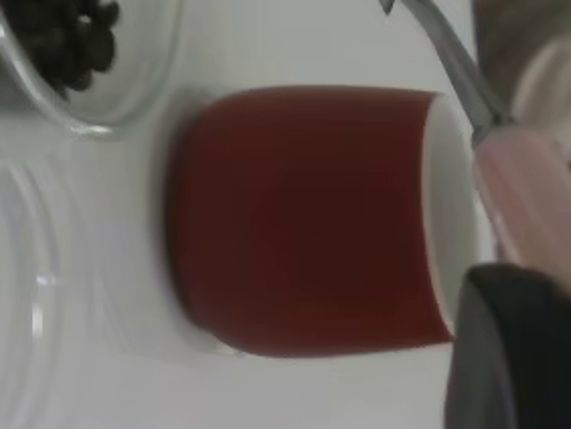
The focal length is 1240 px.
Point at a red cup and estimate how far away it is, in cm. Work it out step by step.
Position in the image: (327, 233)
Edge pixels: (328, 88), (328, 355)
Apparent size = 355 - 88 = 267 px
Physical size: about 8.7 cm
Depth = focal length * physical size / apparent size = 1240 * 8.7 / 267 = 40.4 cm
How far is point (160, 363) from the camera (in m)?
0.41
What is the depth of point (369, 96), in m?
0.41
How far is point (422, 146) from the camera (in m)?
0.38
